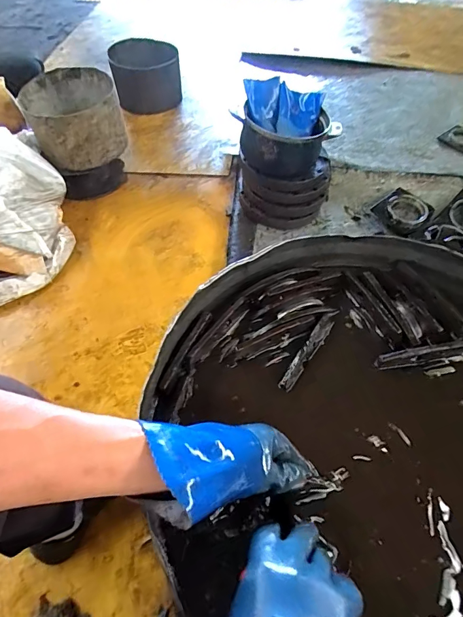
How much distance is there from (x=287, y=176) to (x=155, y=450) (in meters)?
0.899

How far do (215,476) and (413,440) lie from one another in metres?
0.285

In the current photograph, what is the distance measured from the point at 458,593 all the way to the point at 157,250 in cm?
104.4

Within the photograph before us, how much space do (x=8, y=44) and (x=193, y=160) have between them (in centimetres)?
142.3

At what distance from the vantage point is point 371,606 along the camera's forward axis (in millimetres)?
400

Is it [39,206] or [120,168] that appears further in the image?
[120,168]

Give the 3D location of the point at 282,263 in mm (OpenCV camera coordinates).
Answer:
(81, -72, 648)

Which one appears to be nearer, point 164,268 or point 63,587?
point 63,587

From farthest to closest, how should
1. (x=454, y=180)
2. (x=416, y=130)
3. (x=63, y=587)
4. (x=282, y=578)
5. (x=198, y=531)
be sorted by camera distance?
1. (x=416, y=130)
2. (x=454, y=180)
3. (x=63, y=587)
4. (x=198, y=531)
5. (x=282, y=578)

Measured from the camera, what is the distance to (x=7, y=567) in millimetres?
728

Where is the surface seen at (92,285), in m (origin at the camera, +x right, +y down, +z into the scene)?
(-0.385, -0.063, 1.120)

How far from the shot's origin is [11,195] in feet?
3.584

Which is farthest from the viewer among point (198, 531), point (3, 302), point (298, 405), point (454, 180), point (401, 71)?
point (401, 71)

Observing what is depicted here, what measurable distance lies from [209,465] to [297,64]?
1.953 metres

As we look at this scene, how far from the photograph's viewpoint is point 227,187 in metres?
1.349

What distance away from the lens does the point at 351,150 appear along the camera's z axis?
143.2cm

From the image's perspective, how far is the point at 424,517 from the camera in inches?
17.47

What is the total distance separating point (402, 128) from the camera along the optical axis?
1543 mm

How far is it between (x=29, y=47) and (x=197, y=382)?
2.277 meters

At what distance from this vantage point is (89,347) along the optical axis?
1.009 metres

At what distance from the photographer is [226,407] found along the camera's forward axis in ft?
1.740

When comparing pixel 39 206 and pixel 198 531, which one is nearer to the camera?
pixel 198 531

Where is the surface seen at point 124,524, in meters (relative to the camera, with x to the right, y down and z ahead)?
(-0.200, 0.405, 0.757)
